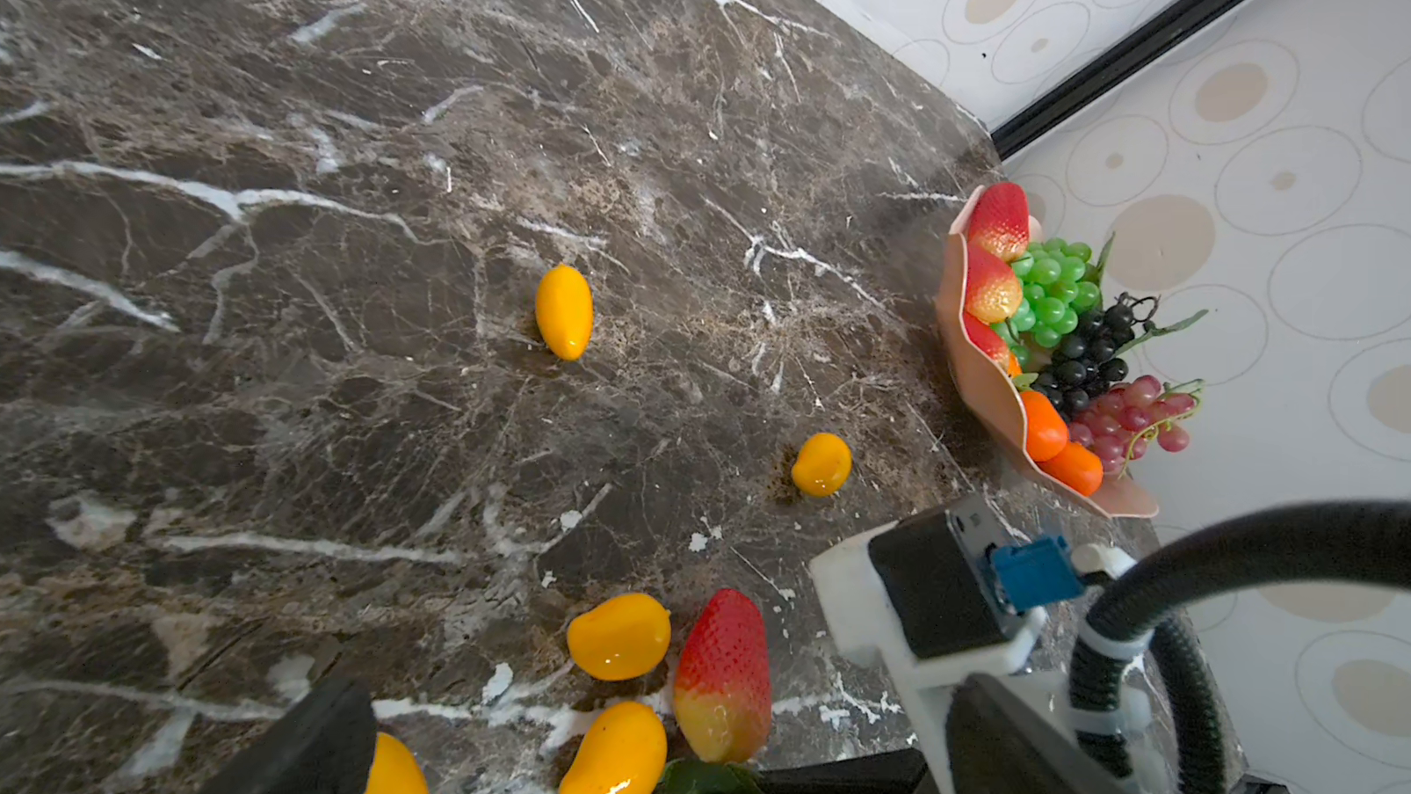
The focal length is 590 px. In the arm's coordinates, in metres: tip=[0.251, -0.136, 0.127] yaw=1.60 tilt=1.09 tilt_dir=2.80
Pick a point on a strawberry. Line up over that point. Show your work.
Strawberry: at (720, 698)
Going straight down, the gripper lands at: (426, 719)
Error right in the image ≈ 0.093 m
Error up in the image ≈ 0.005 m
Image right, in the arm's axes = (cos(yaw), sin(yaw)) = (cos(1.60), sin(1.60)) = (-0.029, 1.000)
Image up, in the arm's axes = (-sin(yaw), cos(yaw)) = (-1.000, -0.029)
Move = error right × image right + error up × image up = 0.093 × (-0.029, 1.000) + 0.005 × (-1.000, -0.029) = (-0.008, 0.093) m
New position = tip + move = (0.251, -0.136) + (-0.008, 0.093) = (0.243, -0.043) m
Length of the move = √((-0.008)² + 0.093²) = 0.093 m
Lined up already (within 0.02 m)? 0.093 ≥ 0.02, so no
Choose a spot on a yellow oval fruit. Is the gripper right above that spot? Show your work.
Yellow oval fruit: at (615, 772)
Going straight down, the gripper lands at: (426, 719)
Error right in the image ≈ 0.056 m
Error up in the image ≈ -0.015 m
Image right, in the arm's axes = (cos(yaw), sin(yaw)) = (cos(1.60), sin(1.60)) = (-0.029, 1.000)
Image up, in the arm's axes = (-sin(yaw), cos(yaw)) = (-1.000, -0.029)
Move = error right × image right + error up × image up = 0.056 × (-0.029, 1.000) + (-0.015) × (-1.000, -0.029) = (0.013, 0.056) m
New position = tip + move = (0.251, -0.136) + (0.013, 0.056) = (0.264, -0.080) m
Length of the move = √(0.013² + 0.056²) = 0.057 m
Lined up (within 0.02 m)? 0.057 ≥ 0.02, so no
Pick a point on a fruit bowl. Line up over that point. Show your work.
Fruit bowl: at (984, 387)
Going straight down, the gripper lands at: (426, 719)
Error right in the image ≈ 0.308 m
Error up in the image ≈ 0.175 m
Image right, in the arm's axes = (cos(yaw), sin(yaw)) = (cos(1.60), sin(1.60)) = (-0.029, 1.000)
Image up, in the arm's axes = (-sin(yaw), cos(yaw)) = (-1.000, -0.029)
Move = error right × image right + error up × image up = 0.308 × (-0.029, 1.000) + 0.175 × (-1.000, -0.029) = (-0.184, 0.303) m
New position = tip + move = (0.251, -0.136) + (-0.184, 0.303) = (0.067, 0.167) m
Length of the move = √((-0.184)² + 0.303²) = 0.354 m
Lined up already (within 0.02 m)? 0.354 ≥ 0.02, so no
